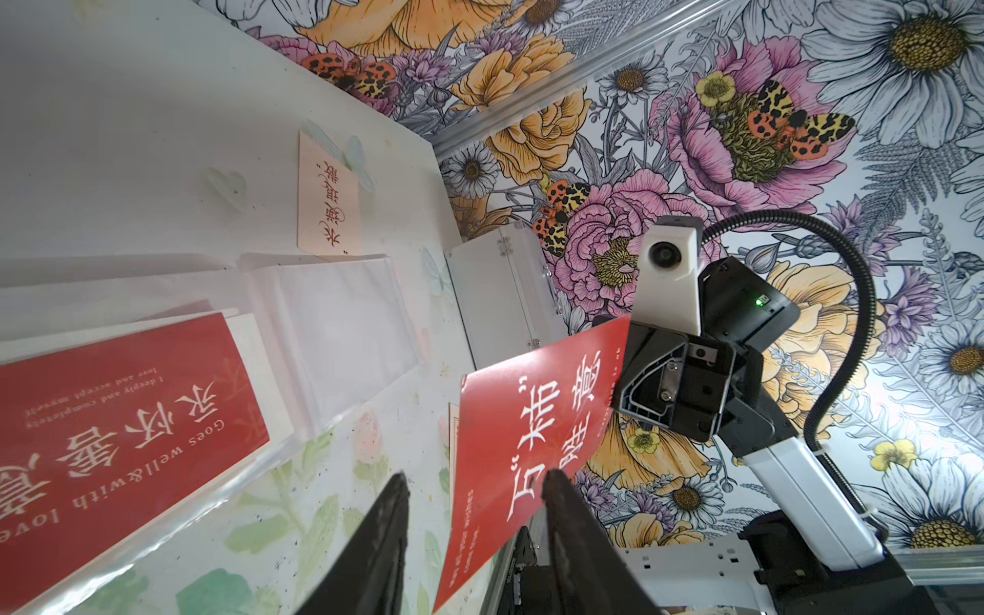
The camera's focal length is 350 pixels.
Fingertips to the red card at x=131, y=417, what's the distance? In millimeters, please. approximately 209 mm
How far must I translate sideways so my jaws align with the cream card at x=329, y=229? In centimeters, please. 17.3 cm left
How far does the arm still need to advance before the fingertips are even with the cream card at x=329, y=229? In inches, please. approximately 12.7 in
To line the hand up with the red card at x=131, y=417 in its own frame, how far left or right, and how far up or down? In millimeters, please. 188 mm left and 49 mm down
